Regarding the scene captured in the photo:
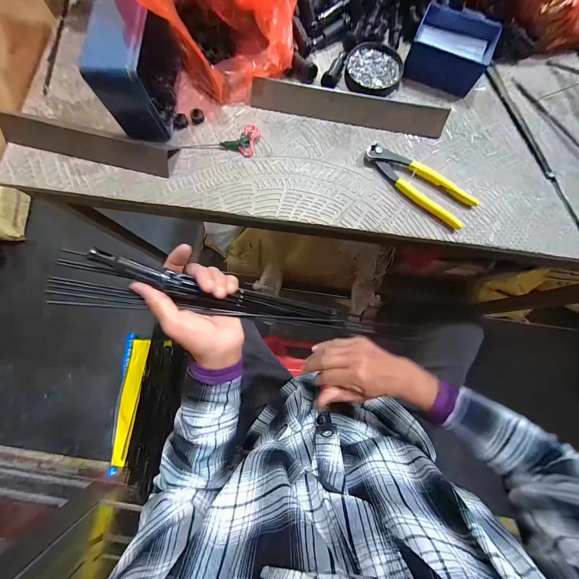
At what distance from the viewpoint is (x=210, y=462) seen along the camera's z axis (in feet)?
0.91

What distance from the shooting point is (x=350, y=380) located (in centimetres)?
29.7

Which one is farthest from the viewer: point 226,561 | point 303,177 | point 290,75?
point 290,75

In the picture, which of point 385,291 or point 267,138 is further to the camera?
point 385,291

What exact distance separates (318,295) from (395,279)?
0.33 metres

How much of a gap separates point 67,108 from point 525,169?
693 mm

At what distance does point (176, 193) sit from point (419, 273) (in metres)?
0.91

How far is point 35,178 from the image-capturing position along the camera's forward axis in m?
0.35

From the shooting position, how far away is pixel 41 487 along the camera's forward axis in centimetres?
103.2

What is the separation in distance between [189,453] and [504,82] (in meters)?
0.69

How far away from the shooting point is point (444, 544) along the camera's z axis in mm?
175

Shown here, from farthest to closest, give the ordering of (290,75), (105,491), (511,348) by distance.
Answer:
(511,348), (105,491), (290,75)

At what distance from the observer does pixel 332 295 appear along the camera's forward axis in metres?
1.02

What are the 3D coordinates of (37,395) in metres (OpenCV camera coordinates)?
(-1.173, 0.490, 1.146)

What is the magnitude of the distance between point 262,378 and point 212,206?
1.018 ft

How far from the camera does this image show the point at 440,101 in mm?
386

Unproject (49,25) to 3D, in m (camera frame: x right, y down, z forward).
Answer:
(-0.392, -0.430, 0.402)

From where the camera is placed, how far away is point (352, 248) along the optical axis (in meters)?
0.97

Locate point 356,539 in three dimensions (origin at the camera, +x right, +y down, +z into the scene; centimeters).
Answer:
(4.5, 16.8, 16.6)

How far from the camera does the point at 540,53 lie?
0.41 m

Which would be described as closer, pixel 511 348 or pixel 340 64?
pixel 340 64

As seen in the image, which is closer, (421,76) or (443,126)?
(443,126)

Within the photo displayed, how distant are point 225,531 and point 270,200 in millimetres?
351
